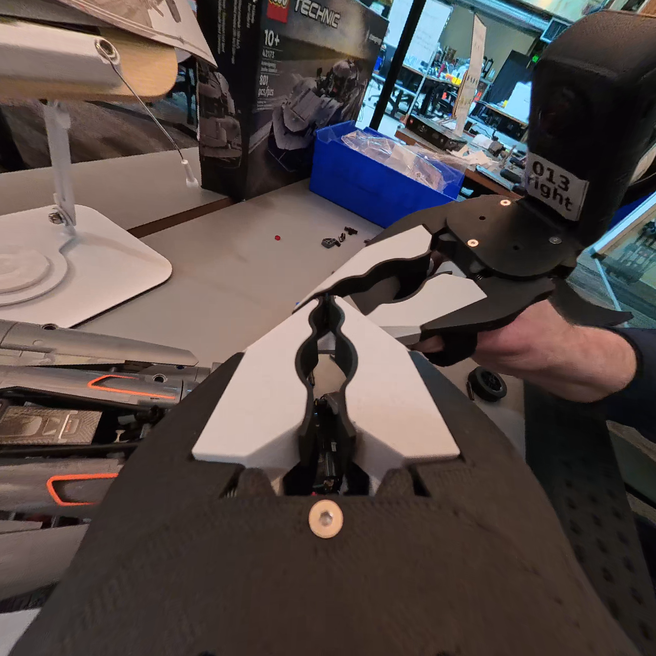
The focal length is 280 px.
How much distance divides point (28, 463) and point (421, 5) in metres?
1.703

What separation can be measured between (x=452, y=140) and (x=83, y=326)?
1820 mm

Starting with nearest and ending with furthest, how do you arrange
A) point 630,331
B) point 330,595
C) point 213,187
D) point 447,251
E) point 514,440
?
point 330,595 → point 447,251 → point 630,331 → point 514,440 → point 213,187

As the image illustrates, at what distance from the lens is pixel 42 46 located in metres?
0.153

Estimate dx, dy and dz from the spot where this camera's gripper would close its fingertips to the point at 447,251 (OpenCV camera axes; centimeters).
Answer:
(7.7, -3.4, 2.7)

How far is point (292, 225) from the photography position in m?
0.450

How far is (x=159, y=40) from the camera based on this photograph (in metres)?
0.219

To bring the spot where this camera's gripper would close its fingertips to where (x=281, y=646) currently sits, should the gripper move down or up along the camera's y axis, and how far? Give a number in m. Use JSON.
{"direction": "down", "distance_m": 0.058}

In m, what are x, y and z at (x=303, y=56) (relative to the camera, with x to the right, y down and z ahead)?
(-0.035, -0.378, 0.384)

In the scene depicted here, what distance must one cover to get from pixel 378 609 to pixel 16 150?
2.175 meters

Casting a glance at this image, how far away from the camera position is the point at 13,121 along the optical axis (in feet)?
5.302

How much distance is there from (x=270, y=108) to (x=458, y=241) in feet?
1.220

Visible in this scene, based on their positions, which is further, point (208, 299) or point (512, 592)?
point (208, 299)

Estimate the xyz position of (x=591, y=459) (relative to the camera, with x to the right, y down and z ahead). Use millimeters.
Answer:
(280, 139, 292)

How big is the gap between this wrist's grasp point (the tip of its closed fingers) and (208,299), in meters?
0.199

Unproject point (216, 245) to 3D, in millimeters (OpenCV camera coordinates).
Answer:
(-147, -109, 361)

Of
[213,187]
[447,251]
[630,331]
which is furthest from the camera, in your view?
[213,187]

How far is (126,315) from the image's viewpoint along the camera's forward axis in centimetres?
25.8

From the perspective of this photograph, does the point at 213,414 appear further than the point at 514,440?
No

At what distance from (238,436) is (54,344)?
0.465 ft

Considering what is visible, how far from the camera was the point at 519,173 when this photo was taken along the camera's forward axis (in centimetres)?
171.2

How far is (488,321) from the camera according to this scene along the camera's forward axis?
14.1 centimetres

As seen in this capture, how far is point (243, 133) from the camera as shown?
0.382 metres

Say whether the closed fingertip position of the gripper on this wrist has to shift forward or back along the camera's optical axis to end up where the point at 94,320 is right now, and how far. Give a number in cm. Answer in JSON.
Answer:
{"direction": "forward", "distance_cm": 9.5}

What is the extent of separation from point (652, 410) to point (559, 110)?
0.252 m

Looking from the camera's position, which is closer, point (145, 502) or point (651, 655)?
point (145, 502)

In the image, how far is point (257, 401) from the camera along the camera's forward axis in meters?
0.077
